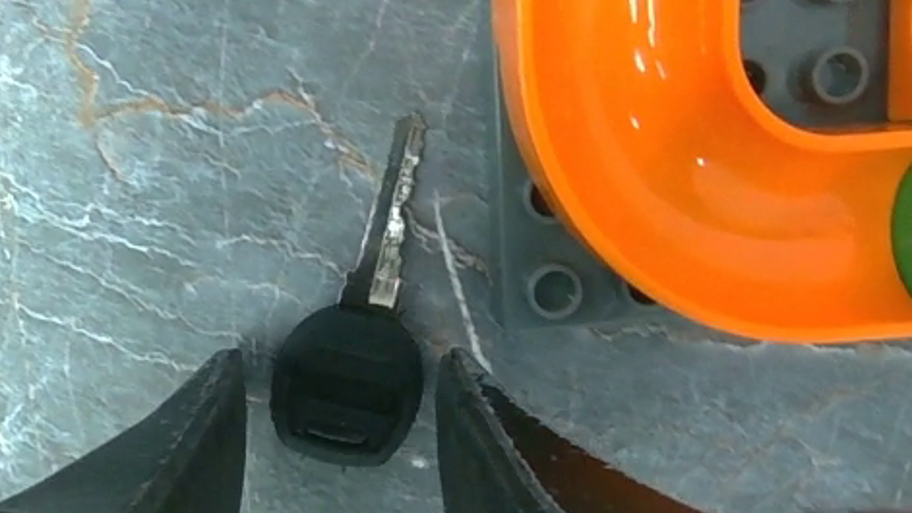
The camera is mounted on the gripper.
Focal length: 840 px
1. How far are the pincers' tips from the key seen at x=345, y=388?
My estimate: 0.4 centimeters.
